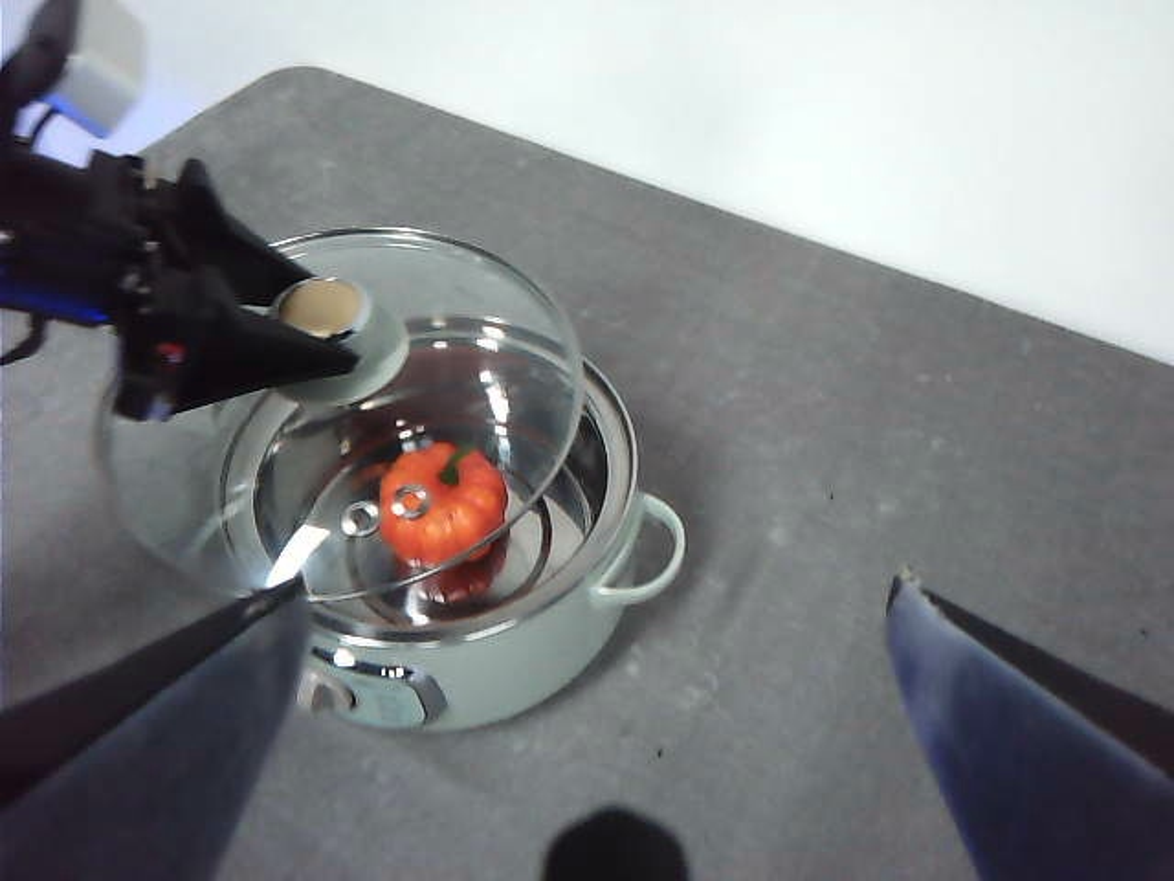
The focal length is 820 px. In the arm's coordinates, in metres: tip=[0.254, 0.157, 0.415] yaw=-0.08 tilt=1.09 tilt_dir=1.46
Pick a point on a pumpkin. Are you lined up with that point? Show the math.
Pumpkin: at (443, 507)
Where the gripper would land, going straight down: below the picture
Error right in the picture ≈ -0.074 m
Error up in the picture ≈ 0.227 m
Picture right, in the arm's axes = (cos(yaw), sin(yaw)) = (cos(-0.08), sin(-0.08)) = (0.997, -0.080)
Picture up, in the arm's axes = (-sin(yaw), cos(yaw)) = (0.080, 0.997)
Move = error right × picture right + error up × picture up = -0.074 × (0.997, -0.080) + 0.227 × (0.080, 0.997) = (-0.056, 0.232) m
Goal = tip + move = (0.254, 0.157) + (-0.056, 0.232) = (0.198, 0.389) m
Length of the move = √((-0.056)² + 0.232²) = 0.239 m
Lined up (within 0.02 m)? 0.239 ≥ 0.02, so no
